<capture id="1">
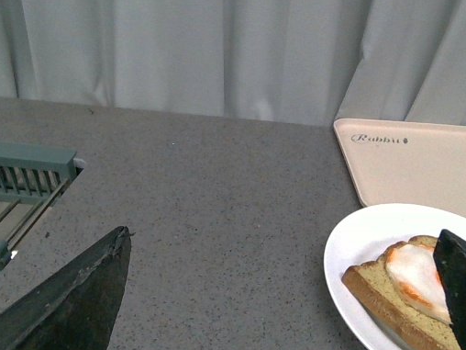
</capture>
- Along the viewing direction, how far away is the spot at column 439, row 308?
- 29.5cm.
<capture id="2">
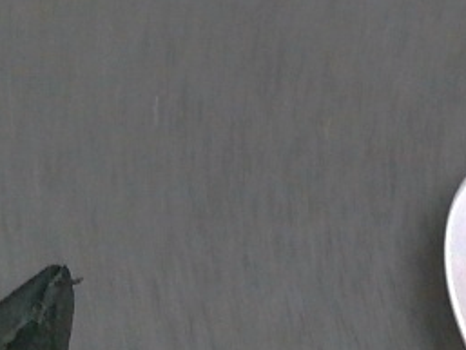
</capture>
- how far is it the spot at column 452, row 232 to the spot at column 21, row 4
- 29.4cm.
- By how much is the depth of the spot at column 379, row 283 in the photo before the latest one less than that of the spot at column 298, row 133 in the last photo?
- 9.2cm.
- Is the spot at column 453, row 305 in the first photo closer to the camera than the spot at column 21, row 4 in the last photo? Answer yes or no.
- Yes.
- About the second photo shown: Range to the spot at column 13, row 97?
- 39.5cm.
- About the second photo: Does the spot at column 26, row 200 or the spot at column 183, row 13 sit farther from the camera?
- The spot at column 183, row 13.
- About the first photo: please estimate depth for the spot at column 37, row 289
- 7.4cm.
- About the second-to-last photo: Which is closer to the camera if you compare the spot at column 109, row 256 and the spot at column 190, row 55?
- The spot at column 109, row 256.
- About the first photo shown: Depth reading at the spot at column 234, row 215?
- 45.6cm.
